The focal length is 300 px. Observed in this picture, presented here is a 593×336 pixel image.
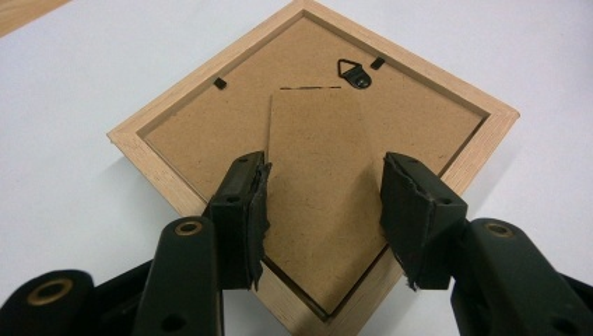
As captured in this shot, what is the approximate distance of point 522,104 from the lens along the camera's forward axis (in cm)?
15.9

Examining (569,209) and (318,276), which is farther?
(569,209)

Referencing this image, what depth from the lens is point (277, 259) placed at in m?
0.088

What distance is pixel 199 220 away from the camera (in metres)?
0.070

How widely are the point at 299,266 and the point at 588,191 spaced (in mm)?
140

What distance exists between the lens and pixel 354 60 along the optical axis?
134 mm

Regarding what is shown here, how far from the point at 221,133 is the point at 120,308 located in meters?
0.067

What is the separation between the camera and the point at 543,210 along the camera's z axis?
0.132 meters

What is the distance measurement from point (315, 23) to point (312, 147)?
81mm

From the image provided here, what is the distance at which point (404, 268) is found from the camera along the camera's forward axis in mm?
79

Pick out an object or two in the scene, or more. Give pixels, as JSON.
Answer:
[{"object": "hanger", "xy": [354, 69]}]

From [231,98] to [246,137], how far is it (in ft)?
0.074

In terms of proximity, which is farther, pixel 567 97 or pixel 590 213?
pixel 567 97

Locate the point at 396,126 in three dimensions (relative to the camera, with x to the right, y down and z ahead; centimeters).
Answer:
(3.7, -1.5, 11.1)

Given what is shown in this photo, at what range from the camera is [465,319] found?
2.55 inches

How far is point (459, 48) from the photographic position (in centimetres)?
17.9

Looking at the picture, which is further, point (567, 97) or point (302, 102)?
point (567, 97)

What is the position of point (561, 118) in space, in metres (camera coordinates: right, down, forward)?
(0.136, -0.026, 0.154)
